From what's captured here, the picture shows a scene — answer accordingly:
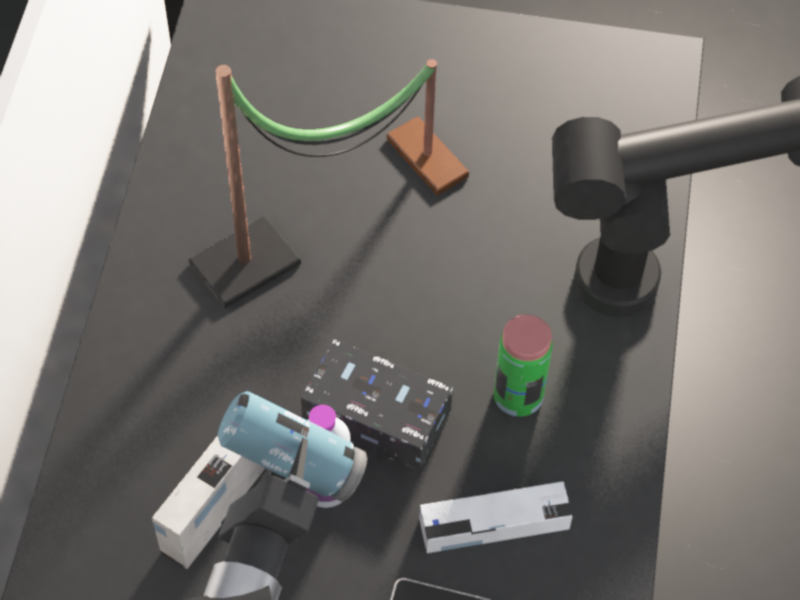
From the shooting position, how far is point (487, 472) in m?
2.097

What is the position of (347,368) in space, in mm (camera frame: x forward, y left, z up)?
(2102, 64, -84)

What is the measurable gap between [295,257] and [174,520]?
43.8 centimetres

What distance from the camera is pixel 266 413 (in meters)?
1.804

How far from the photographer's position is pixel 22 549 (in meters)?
2.035

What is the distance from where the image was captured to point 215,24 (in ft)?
8.097

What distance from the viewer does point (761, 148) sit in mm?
2105

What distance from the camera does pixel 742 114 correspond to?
2106 mm

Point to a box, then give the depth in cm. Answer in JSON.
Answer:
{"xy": [202, 502], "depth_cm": 196.2}

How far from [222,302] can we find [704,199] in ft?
4.019

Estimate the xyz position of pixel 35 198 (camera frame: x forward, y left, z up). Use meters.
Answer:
(2.100, 0.445, 0.124)

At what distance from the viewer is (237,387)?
2155 millimetres

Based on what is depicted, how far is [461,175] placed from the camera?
2.315 meters

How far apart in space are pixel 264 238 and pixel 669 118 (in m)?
0.593

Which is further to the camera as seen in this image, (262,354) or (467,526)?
(262,354)

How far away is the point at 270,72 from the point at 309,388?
0.549 meters

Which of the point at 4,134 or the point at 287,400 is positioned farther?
the point at 287,400

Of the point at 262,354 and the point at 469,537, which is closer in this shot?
the point at 469,537
